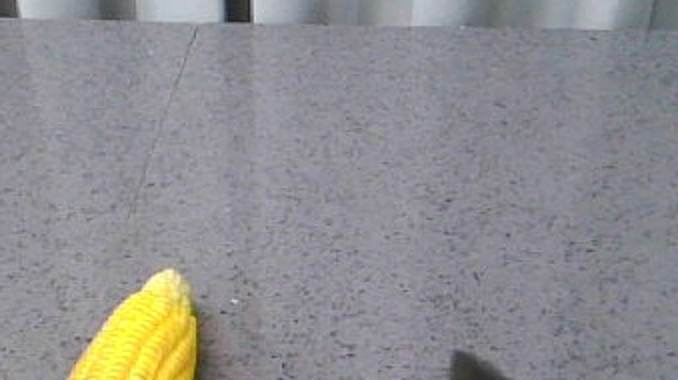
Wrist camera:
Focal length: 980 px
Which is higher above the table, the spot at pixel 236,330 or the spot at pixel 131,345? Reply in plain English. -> The spot at pixel 131,345 is higher.
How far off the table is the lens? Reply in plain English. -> The camera is at 11.7 inches.
